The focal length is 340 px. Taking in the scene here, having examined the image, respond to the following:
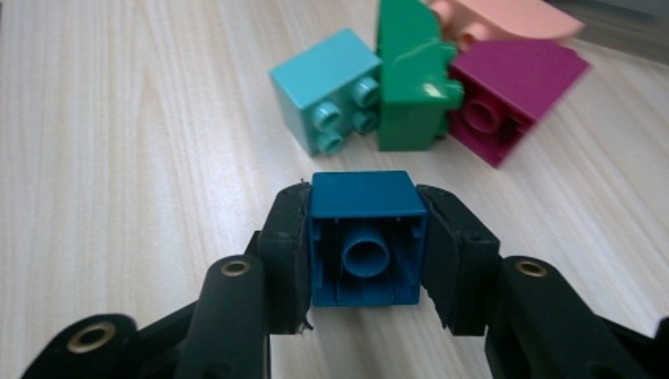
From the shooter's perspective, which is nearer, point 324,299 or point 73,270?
point 324,299

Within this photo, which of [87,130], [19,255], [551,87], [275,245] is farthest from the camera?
[87,130]

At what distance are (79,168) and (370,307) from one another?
0.12 m

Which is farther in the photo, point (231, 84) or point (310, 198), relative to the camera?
point (231, 84)

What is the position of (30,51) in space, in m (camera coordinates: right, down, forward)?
(-0.144, -0.066, 0.162)

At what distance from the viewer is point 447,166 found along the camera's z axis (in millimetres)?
128

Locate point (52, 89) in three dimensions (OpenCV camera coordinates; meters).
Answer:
(-0.126, -0.045, 0.153)

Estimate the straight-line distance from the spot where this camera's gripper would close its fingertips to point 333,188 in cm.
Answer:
2.1

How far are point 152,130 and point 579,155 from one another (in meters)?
0.17

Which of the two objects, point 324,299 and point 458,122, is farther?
point 458,122

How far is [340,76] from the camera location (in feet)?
0.35

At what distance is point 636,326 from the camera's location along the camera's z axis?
0.10m

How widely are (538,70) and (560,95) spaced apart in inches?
0.42

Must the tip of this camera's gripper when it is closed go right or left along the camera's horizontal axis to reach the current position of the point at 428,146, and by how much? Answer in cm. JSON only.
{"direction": "right", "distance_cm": 2.6}

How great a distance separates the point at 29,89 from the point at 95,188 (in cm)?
6.6

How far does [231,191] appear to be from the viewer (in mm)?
129

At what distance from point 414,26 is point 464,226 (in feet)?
0.24

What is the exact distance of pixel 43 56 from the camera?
0.16 m

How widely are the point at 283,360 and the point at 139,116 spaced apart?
0.374ft

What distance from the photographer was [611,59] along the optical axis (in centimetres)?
14.3

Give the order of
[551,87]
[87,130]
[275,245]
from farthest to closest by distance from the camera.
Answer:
[87,130] → [551,87] → [275,245]

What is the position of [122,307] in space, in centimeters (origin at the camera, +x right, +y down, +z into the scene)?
(-7.1, 4.0, 11.4)

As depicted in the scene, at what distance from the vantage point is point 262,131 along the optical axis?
0.14 meters

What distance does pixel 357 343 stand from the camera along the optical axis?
0.11m

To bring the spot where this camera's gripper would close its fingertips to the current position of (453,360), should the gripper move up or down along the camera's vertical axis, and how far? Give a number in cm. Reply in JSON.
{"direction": "down", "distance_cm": 4.5}

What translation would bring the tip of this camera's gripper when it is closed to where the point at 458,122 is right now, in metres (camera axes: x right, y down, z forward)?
(0.037, -0.031, 0.013)

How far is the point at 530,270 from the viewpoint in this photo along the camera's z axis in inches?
2.69
